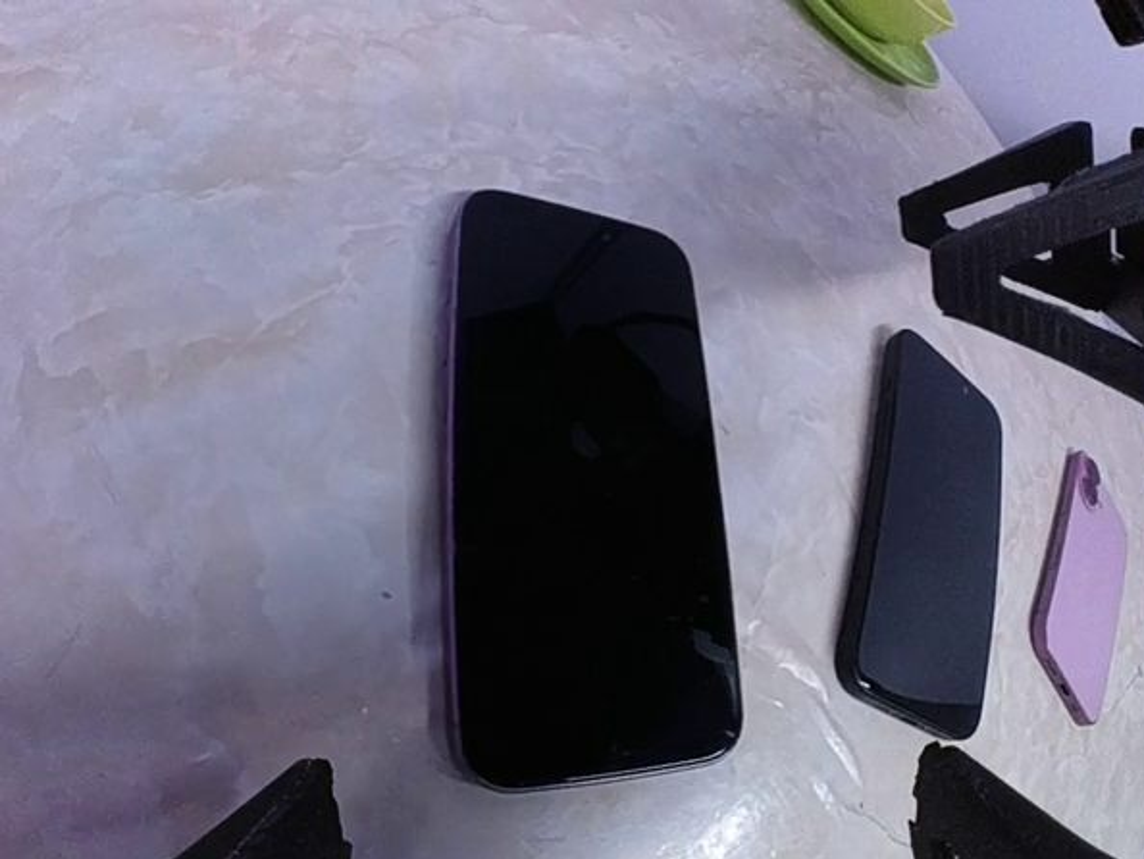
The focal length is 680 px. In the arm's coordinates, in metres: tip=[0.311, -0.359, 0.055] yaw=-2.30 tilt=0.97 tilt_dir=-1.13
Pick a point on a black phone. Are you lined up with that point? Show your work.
Black phone: pixel (592, 630)
Going straight down, the gripper lands at: (529, 785)
Gap right in the picture ≈ 0.014 m
Gap up in the picture ≈ 0.034 m
Picture right, in the arm's axes = (cos(yaw), sin(yaw)) = (cos(-2.30), sin(-2.30)) = (-0.666, -0.746)
Picture up, in the arm's axes = (-sin(yaw), cos(yaw)) = (0.746, -0.666)
Move = gap right · picture right + gap up · picture up = 0.014 · (-0.666, -0.746) + 0.034 · (0.746, -0.666) = (0.016, -0.033) m
Goal = tip + move = (0.311, -0.359) + (0.016, -0.033) = (0.327, -0.392) m
Length of the move = √(0.016² + (-0.033)²) = 0.037 m
Lined up (within 0.02 m)? 0.037 ≥ 0.02, so no
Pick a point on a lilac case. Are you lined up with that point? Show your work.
Lilac case: pixel (1075, 615)
Going straight down, the gripper lands at: (529, 785)
Gap right in the picture ≈ 0.262 m
Gap up in the picture ≈ 0.044 m
Picture right, in the arm's axes = (cos(yaw), sin(yaw)) = (cos(-2.30), sin(-2.30)) = (-0.666, -0.746)
Picture up, in the arm's axes = (-sin(yaw), cos(yaw)) = (0.746, -0.666)
Move = gap right · picture right + gap up · picture up = 0.262 · (-0.666, -0.746) + 0.044 · (0.746, -0.666) = (-0.142, -0.225) m
Goal = tip + move = (0.311, -0.359) + (-0.142, -0.225) = (0.169, -0.584) m
Length of the move = √((-0.142)² + (-0.225)²) = 0.266 m
Lined up (within 0.02 m)? 0.266 ≥ 0.02, so no
